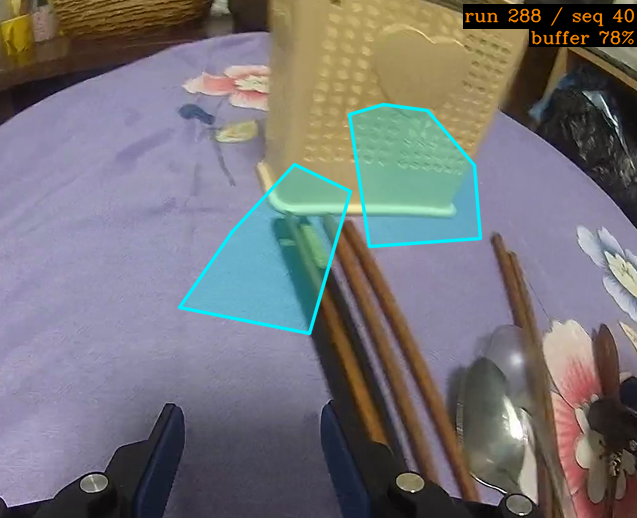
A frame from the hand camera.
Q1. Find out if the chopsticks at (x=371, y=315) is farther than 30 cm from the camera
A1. No

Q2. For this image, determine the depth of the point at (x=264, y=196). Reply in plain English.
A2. Roughly 22.5 cm.

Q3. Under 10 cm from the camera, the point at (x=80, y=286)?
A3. No

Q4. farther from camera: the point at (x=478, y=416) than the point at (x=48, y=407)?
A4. Yes

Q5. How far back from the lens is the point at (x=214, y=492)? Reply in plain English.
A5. 10.4 cm from the camera.

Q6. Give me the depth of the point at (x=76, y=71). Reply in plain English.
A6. The point at (x=76, y=71) sits about 55.6 cm away.

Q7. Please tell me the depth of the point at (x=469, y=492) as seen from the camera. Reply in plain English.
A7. Looks like 11.8 cm.

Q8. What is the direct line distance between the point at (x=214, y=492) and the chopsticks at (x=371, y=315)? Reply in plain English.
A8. The distance is about 10.2 cm.

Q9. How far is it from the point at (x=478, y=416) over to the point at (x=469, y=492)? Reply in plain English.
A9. That's roughly 3.0 cm.

